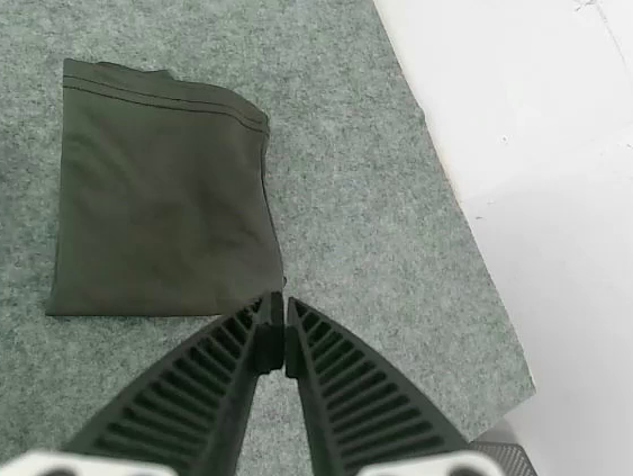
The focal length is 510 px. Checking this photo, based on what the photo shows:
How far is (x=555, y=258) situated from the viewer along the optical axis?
0.463 meters

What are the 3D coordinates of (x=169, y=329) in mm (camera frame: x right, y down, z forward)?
(-101, 62, 350)

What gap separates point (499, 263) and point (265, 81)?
28.9 cm

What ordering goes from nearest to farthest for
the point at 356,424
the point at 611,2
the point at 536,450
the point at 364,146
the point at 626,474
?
the point at 356,424, the point at 611,2, the point at 364,146, the point at 626,474, the point at 536,450

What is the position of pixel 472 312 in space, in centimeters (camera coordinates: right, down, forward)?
(14.8, 7.0, 48.4)

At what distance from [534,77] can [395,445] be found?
1.347ft

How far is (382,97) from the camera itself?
0.499 meters

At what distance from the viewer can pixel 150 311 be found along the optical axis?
33.4cm

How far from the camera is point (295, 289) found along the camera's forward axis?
40.2 cm

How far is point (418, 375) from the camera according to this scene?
43.8cm

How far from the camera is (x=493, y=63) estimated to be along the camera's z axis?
17.51 inches

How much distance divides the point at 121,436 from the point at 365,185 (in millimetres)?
394

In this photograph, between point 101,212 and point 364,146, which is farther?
point 364,146

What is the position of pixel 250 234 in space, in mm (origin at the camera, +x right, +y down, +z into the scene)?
(-47, -2, 362)

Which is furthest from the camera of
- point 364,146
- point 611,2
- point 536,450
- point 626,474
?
point 536,450

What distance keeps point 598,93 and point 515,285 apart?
19.9 cm

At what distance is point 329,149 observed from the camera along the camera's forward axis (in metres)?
0.452

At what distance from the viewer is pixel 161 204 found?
343mm

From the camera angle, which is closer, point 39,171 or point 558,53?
point 39,171

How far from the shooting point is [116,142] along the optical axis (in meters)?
0.338

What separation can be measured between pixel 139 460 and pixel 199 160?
299 mm

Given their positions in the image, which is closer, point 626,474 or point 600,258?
point 600,258

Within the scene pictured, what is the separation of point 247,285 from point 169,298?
2.08 inches
